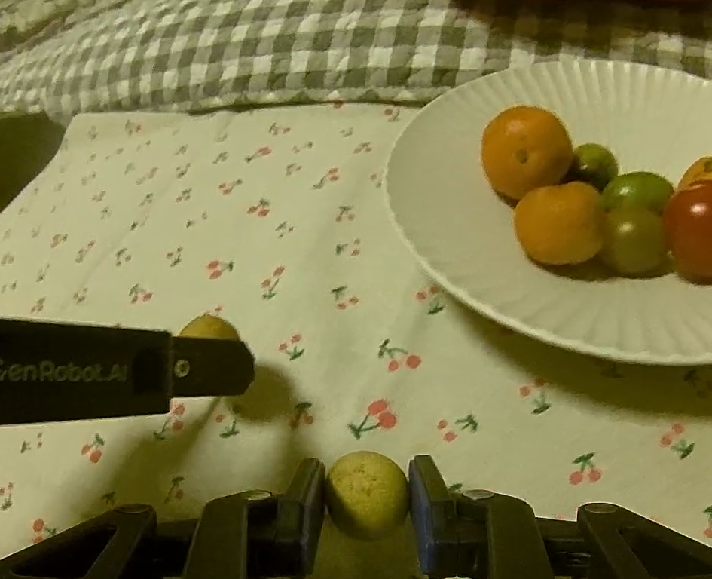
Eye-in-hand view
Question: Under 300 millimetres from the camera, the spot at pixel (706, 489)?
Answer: Yes.

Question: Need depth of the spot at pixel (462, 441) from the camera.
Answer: ~188 millimetres.

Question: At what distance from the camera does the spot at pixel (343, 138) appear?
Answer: ~347 millimetres.

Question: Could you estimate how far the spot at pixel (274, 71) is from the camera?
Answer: ~384 millimetres.

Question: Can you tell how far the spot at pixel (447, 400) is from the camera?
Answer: ~201 millimetres.

